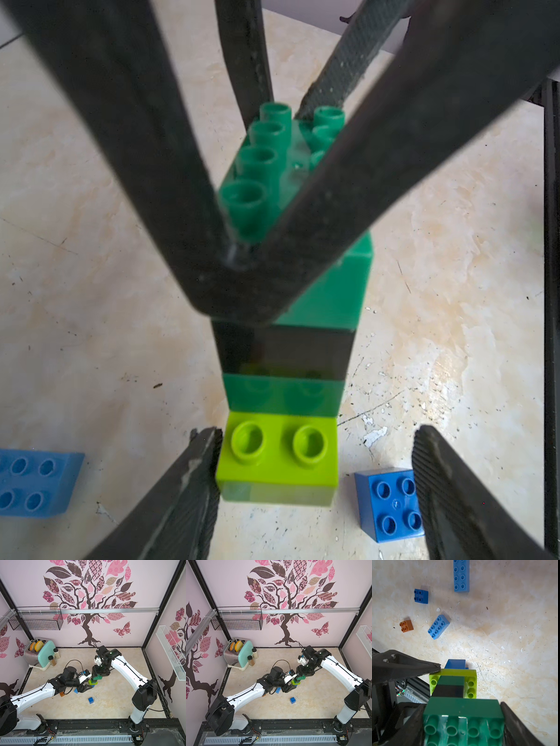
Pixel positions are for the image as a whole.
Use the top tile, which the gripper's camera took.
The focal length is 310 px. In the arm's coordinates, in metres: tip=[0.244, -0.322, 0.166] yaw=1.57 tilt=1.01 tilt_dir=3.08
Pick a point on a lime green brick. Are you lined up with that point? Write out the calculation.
Lime green brick: at (273, 465)
Spot straight below the gripper: (314, 446)
Offset right in the image ≈ -0.011 m
Offset up in the image ≈ -0.005 m
Image right, in the arm's axes = (cos(yaw), sin(yaw)) = (cos(1.57), sin(1.57)) = (0.001, 1.000)
Image up, in the arm's axes = (-sin(yaw), cos(yaw)) = (-1.000, 0.001)
Move = offset right · image right + offset up · image up = -0.011 · (0.001, 1.000) + (-0.005) · (-1.000, 0.001) = (0.005, -0.011) m
Target = tip + move = (0.244, -0.322) + (0.005, -0.011) = (0.249, -0.333) m
Length of the move = √(0.005² + (-0.011)²) = 0.012 m
Lined up (within 0.02 m)? 0.012 < 0.02, so yes
